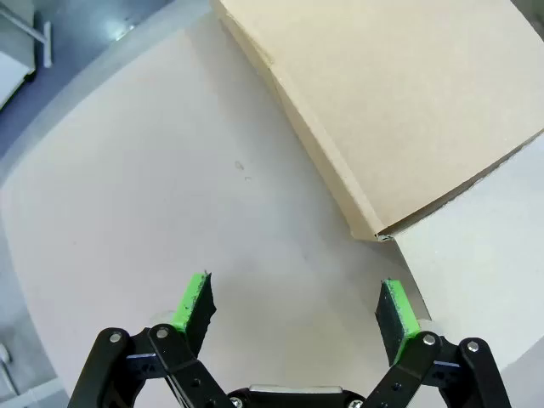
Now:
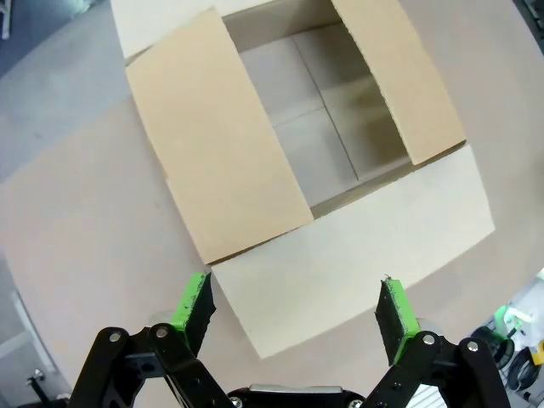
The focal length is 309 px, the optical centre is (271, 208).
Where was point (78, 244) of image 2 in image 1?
[146, 250]
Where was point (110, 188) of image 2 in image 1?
[199, 156]
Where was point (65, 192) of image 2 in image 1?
[128, 170]
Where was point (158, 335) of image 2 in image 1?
on the gripper
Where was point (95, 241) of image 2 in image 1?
[174, 245]
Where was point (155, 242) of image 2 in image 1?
[279, 243]
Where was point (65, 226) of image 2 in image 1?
[127, 222]
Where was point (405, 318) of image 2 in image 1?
on the gripper
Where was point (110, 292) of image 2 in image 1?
hidden
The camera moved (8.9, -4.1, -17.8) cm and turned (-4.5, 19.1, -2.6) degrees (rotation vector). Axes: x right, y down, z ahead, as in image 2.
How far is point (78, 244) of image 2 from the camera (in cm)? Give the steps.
Same point in image 1: (146, 250)
Lens distortion: too large to triangulate
Estimated depth ~ 39.3 cm
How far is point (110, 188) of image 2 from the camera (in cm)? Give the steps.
Same point in image 1: (199, 156)
Lens distortion: too large to triangulate
Estimated depth ~ 40.3 cm
